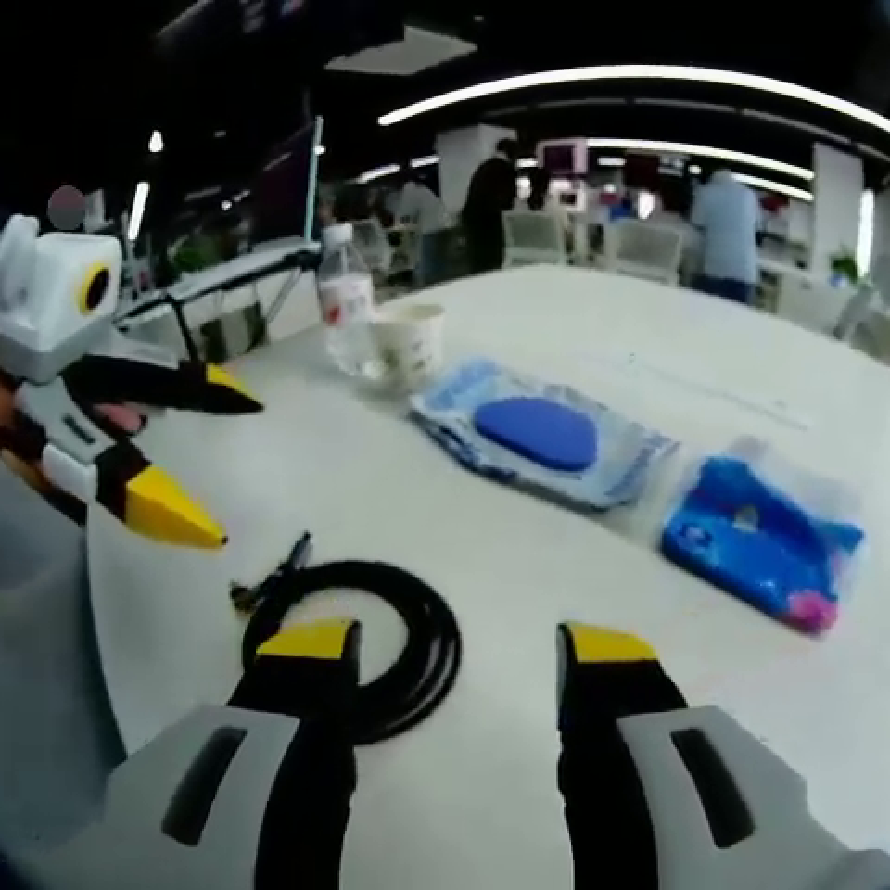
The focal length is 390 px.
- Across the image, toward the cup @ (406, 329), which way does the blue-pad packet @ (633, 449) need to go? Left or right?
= left
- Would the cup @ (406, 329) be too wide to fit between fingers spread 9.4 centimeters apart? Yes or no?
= no
